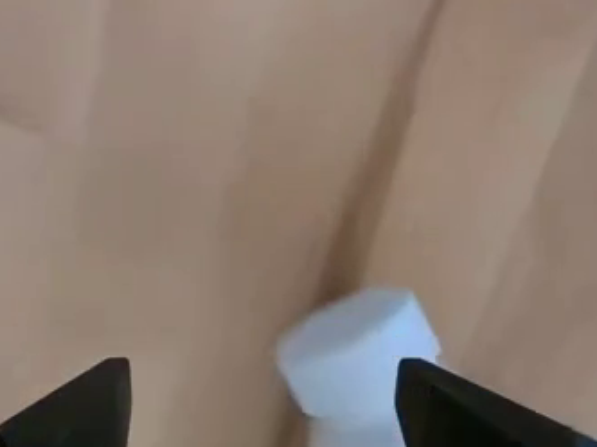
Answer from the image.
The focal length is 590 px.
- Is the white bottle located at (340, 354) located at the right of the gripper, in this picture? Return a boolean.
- true
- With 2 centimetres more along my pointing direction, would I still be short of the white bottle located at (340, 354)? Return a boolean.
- true
